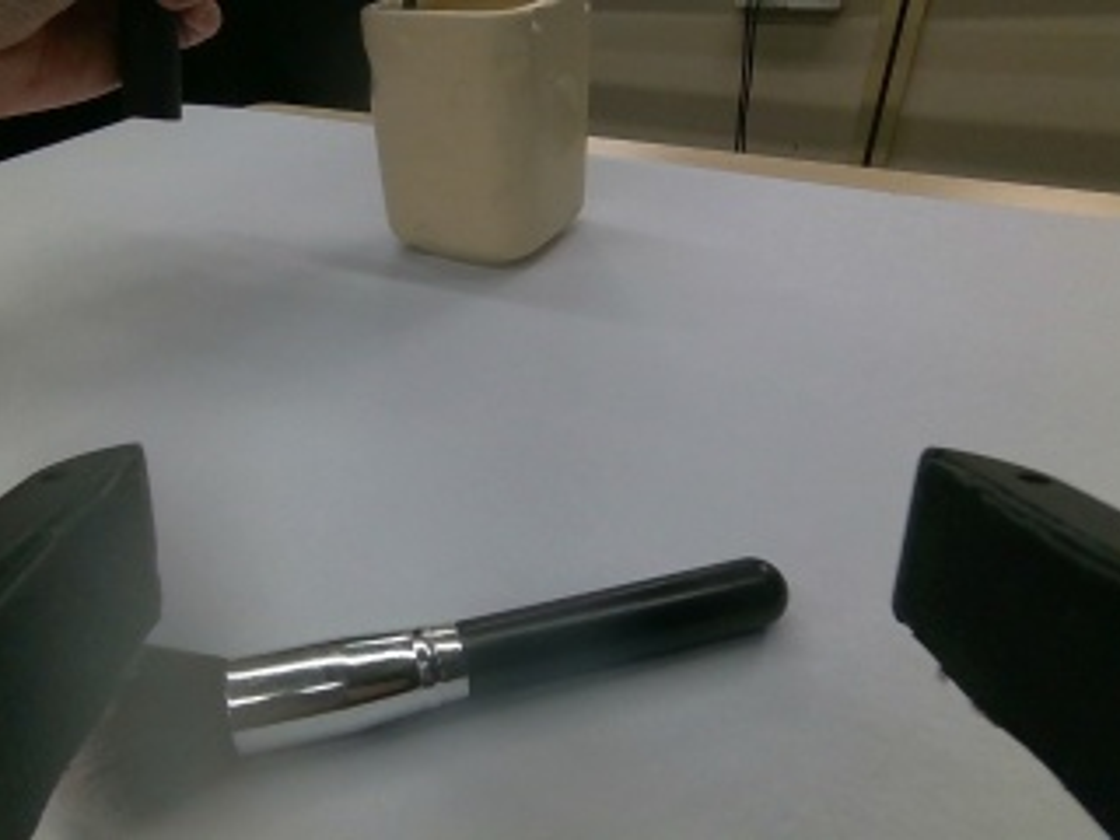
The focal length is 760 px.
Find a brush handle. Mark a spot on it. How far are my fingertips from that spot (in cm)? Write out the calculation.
Where the fingertips would meet: pixel (514, 463), depth ≈ 11.2 cm
Brush handle: pixel (582, 635), depth ≈ 17.2 cm
Forward = object depth - fingertip depth = 17.2 - 11.2 = 6.0 cm
Right of the fingertips ≈ 2.0 cm
Down from the fingertips ≈ 4.2 cm
Total distance = √(forward² + right² + down²) = √(6.0² + 2.0² + 4.2²) = 7.6 cm
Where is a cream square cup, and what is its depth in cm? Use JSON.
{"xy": [477, 61], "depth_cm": 29.9}
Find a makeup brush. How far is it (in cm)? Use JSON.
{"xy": [204, 708], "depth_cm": 17.9}
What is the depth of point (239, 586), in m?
0.21
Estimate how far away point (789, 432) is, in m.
0.24
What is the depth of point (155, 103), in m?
0.32
